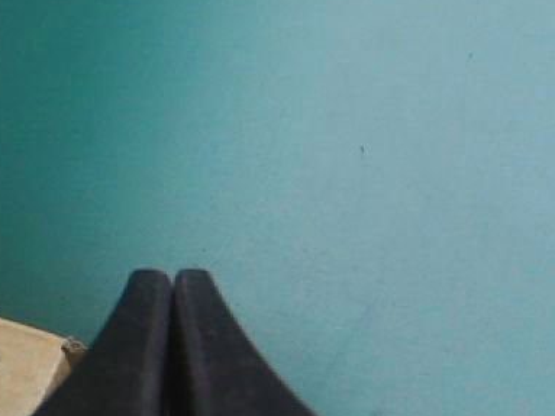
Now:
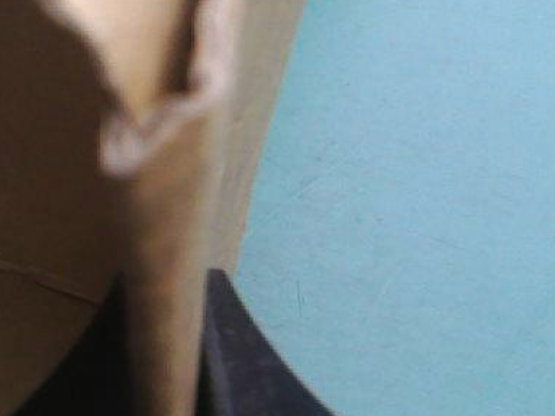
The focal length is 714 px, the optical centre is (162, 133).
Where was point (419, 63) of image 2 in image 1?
[256, 171]
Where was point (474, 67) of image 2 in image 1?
[295, 166]
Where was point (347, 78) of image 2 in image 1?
[207, 197]
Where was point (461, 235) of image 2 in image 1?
[289, 306]
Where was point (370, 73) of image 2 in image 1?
[223, 188]
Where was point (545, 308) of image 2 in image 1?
[343, 348]
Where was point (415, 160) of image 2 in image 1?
[257, 254]
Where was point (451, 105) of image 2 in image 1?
[280, 203]
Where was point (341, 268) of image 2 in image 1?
hidden
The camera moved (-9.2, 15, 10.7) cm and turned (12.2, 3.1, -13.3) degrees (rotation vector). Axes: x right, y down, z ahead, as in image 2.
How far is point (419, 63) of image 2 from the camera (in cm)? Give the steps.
Same point in image 1: (256, 171)
Lens distortion: small
Without the rotation = (256, 171) rotated by (-12.2, -3.1, 13.3) degrees = (190, 343)
Shift in y = 343 - 63 = 280 px
Pixels from centre = 343 - 133 = 210 px
Depth = (focal length * move down - pixels from centre * move ahead) / shift = (714 * 15 - 210 * 10.7) / 280 = (10710 - 2247) / 280 = 8463 / 280 = 30.2 cm
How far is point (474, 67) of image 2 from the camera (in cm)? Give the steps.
Same point in image 1: (295, 166)
Lens distortion: small
Without the rotation = (295, 166) rotated by (-12.2, -3.1, 13.3) degrees = (230, 347)
Shift in y = 347 - 67 = 280 px
Pixels from centre = 347 - 133 = 214 px
Depth = (focal length * move down - pixels from centre * move ahead) / shift = (714 * 15 - 214 * 10.7) / 280 = (10710 - 2289.8) / 280 = 8420.2 / 280 = 30.1 cm
